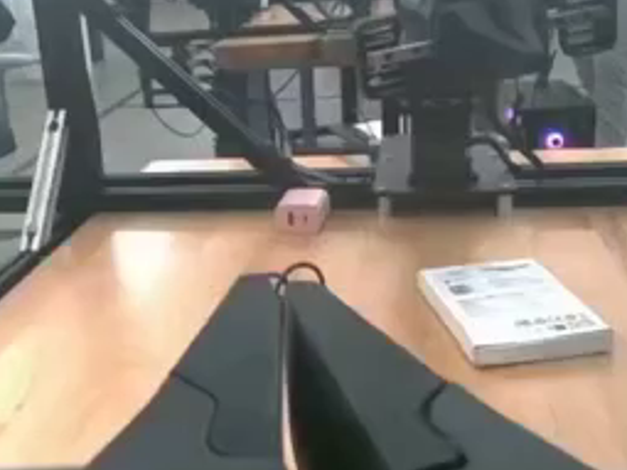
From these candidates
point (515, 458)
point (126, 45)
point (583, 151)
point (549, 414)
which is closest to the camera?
point (515, 458)

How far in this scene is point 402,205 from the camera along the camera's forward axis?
2.475 feet

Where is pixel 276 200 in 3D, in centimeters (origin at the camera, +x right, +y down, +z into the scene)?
(-3.8, -3.5, 78.2)

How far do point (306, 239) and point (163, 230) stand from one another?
14.3cm

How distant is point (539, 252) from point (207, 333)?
0.60m

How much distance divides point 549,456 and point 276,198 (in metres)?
0.72

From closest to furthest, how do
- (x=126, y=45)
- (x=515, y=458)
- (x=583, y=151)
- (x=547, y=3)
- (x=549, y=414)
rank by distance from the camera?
1. (x=515, y=458)
2. (x=549, y=414)
3. (x=547, y=3)
4. (x=126, y=45)
5. (x=583, y=151)

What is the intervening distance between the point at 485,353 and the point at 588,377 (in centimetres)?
5.7

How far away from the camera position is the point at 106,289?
62.7 cm

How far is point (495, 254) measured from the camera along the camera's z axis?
65.2 centimetres

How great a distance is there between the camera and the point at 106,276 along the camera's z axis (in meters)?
0.65

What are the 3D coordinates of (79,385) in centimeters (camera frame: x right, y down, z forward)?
(-14.6, 9.3, 49.2)

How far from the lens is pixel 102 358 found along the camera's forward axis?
1.720ft

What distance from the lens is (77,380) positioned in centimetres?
49.8

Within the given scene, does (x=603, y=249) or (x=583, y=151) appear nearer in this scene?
(x=603, y=249)

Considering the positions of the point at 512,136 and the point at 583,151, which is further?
the point at 583,151

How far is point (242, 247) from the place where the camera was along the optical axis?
699mm

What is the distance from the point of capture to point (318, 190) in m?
0.75

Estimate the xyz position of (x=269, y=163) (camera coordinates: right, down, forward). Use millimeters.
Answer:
(-45, -70, 777)

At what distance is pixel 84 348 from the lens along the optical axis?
0.54 meters

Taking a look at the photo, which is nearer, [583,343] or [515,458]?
[515,458]

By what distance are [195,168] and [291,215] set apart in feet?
0.65
